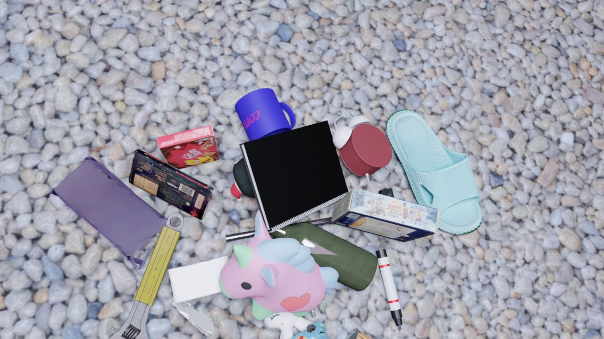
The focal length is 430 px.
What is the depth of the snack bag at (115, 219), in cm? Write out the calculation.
Opposite edges: (56, 186), (143, 264)
Real size: about 20.2 cm
Apparent size = sqrt((143 - 56)^2 + (264 - 186)^2) = 117 px
Distance from the camera = focal length * real size / apparent size = 430 * 20.2 / 117 = 74.2 cm
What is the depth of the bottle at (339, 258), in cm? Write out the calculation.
Opposite edges: (269, 233), (369, 283)
Real size: about 19.5 cm
Apparent size = sqrt((369 - 269)^2 + (283 - 233)^2) = 112 px
Distance from the camera = focal length * real size / apparent size = 430 * 19.5 / 112 = 74.9 cm
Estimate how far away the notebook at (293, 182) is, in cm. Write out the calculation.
Opposite edges: (281, 132), (306, 216)
Real size: about 15.2 cm
Apparent size = sqrt((306 - 281)^2 + (216 - 132)^2) = 88 px
Distance from the camera = focal length * real size / apparent size = 430 * 15.2 / 88 = 74.3 cm
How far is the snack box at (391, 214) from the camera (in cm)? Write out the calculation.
Opposite edges: (336, 203), (437, 229)
Real size: about 17.8 cm
Apparent size = sqrt((437 - 336)^2 + (229 - 203)^2) = 104 px
Distance from the camera = focal length * real size / apparent size = 430 * 17.8 / 104 = 73.6 cm
